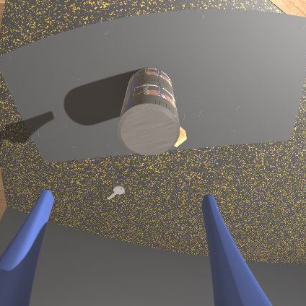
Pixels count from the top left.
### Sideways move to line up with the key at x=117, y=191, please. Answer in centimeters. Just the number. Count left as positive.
4.9

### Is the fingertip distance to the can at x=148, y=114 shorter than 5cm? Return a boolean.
False

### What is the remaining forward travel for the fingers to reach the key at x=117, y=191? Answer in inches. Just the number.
8.4

